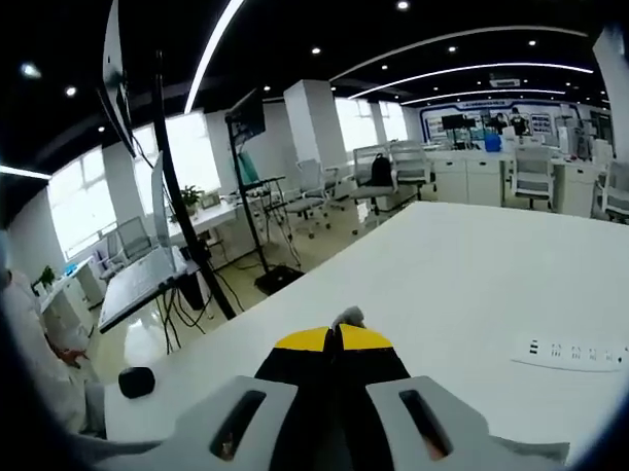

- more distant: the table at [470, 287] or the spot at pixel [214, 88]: spot at pixel [214, 88]
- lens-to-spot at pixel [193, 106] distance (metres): 3.3
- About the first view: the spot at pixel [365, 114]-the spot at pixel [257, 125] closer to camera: spot at pixel [257, 125]
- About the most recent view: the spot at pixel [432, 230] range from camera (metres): 0.6
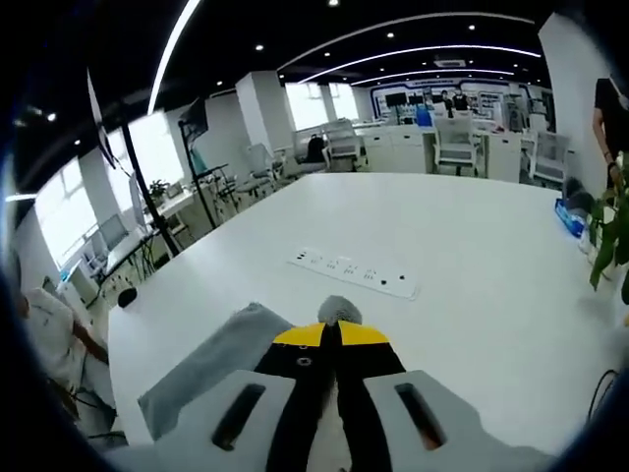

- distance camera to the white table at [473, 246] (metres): 0.3
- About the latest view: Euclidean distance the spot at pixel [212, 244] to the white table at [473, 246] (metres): 0.7
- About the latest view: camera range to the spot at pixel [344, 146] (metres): 2.7
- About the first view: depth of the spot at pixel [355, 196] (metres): 2.3
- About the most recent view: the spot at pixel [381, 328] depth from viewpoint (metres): 0.3
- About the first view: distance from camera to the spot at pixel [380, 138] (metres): 5.4
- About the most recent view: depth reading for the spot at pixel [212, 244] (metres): 0.6
